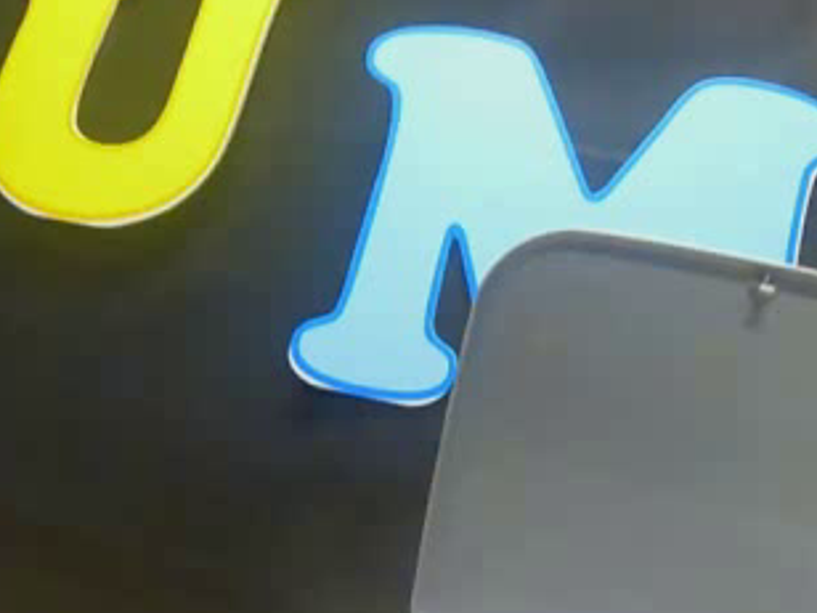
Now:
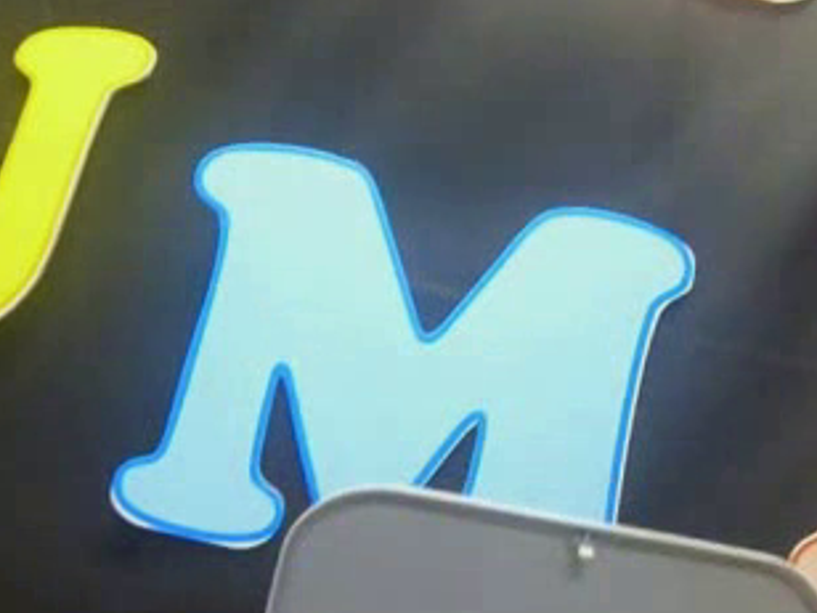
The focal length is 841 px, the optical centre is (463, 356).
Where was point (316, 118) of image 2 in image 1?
[477, 7]
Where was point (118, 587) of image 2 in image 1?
[296, 449]
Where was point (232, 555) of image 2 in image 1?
[408, 412]
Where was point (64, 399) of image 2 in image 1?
[243, 272]
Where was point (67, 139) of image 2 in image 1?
[241, 37]
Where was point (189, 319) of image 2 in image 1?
[365, 188]
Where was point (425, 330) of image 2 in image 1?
[592, 190]
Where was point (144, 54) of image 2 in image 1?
out of view
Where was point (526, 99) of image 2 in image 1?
out of view
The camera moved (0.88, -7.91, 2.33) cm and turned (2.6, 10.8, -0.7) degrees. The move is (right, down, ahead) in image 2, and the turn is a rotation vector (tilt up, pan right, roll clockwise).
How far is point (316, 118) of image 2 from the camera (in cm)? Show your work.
In image 1: (477, 7)
Lens distortion: too large to triangulate
Depth by eye: about 56.5 cm
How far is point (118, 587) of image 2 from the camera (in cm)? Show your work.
In image 1: (296, 449)
Lens distortion: too large to triangulate
Depth by eye: about 52.0 cm
